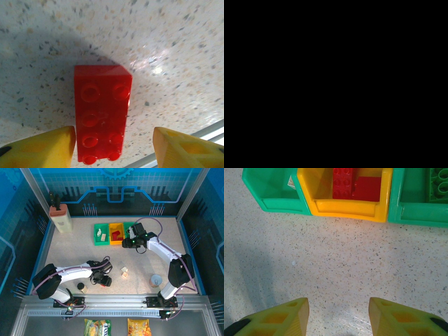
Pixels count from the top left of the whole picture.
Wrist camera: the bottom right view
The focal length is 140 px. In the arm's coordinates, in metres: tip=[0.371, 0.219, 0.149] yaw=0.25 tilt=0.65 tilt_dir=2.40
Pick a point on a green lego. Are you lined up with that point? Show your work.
Green lego: at (439, 183)
Going straight down, the gripper lands at: (371, 280)
Gap right in the picture ≈ 0.091 m
Gap up in the picture ≈ 0.124 m
Picture right, in the arm's axes = (cos(yaw), sin(yaw)) = (cos(0.25), sin(0.25)) = (0.969, 0.247)
Picture up, in the arm's axes = (-sin(yaw), cos(yaw)) = (-0.247, 0.969)
Move = gap right * picture right + gap up * picture up = 0.091 * (0.969, 0.247) + 0.124 * (-0.247, 0.969) = (0.058, 0.143) m
New position = tip + move = (0.371, 0.219) + (0.058, 0.143) = (0.429, 0.362) m
Distance to move = sqrt(0.058^2 + 0.143^2) = 0.154 m
Lined up (within 0.02 m)? 0.154 >= 0.02, so no
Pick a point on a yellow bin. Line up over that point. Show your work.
Yellow bin: at (346, 206)
Going straight down, the gripper lands at: (371, 280)
Gap right in the picture ≈ -0.023 m
Gap up in the picture ≈ 0.107 m
Picture right, in the arm's axes = (cos(yaw), sin(yaw)) = (cos(0.25), sin(0.25)) = (0.969, 0.247)
Picture up, in the arm's axes = (-sin(yaw), cos(yaw)) = (-0.247, 0.969)
Move = gap right * picture right + gap up * picture up = -0.023 * (0.969, 0.247) + 0.107 * (-0.247, 0.969) = (-0.049, 0.098) m
New position = tip + move = (0.371, 0.219) + (-0.049, 0.098) = (0.322, 0.317) m
Distance to move = sqrt((-0.049)^2 + 0.098^2) = 0.110 m
Lined up before the move (within 0.02 m)? 0.110 >= 0.02, so no
